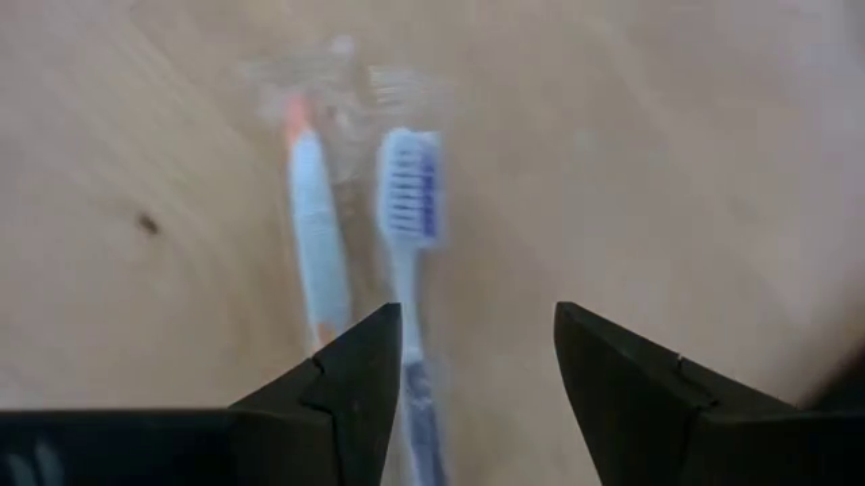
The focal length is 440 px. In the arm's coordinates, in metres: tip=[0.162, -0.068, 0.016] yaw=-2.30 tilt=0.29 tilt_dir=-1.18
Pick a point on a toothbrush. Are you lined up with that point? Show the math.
Toothbrush: pixel (316, 235)
Spot straight below the gripper: (464, 303)
Offset right in the image ≈ -0.040 m
Offset up in the image ≈ 0.021 m
Image right, in the arm's axes = (cos(yaw), sin(yaw)) = (cos(-2.30), sin(-2.30)) = (-0.666, -0.746)
Image up, in the arm's axes = (-sin(yaw), cos(yaw)) = (0.746, -0.666)
Move = offset right · image right + offset up · image up = -0.040 · (-0.666, -0.746) + 0.021 · (0.746, -0.666) = (0.042, 0.016) m
Target = tip + move = (0.162, -0.068) + (0.042, 0.016) = (0.204, -0.052) m
Distance to move = √(0.042² + 0.016²) = 0.045 m
Lined up (within 0.02 m)? 0.045 ≥ 0.02, so no
